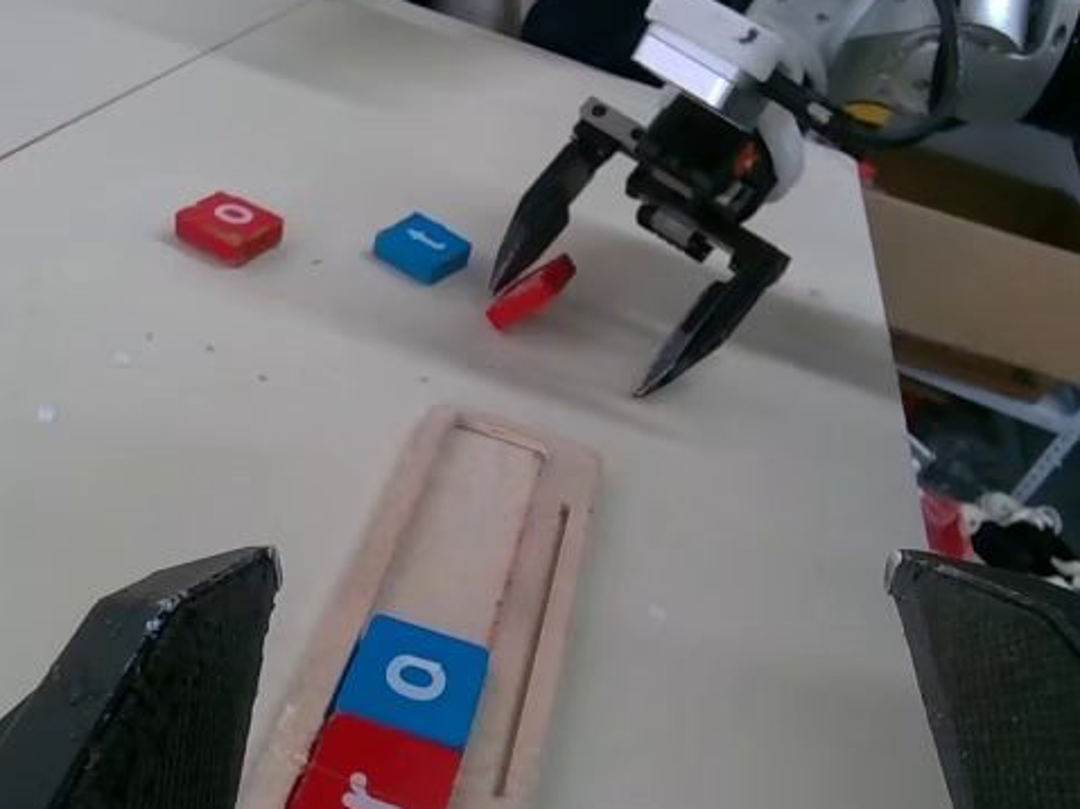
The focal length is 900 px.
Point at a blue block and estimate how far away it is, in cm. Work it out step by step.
Location: (416, 681)
Endpoints: (353, 660), (478, 700)
Size in pixels = √((478 − 353)² + (700 − 660)²) = 131 px
True size ≈ 3.1 cm
Distance = focal length × true size / size in pixels = 900 × 3.1 / 131 = 21.3 cm
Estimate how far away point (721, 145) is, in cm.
32.5
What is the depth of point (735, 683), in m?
0.24
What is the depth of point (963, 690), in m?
0.09
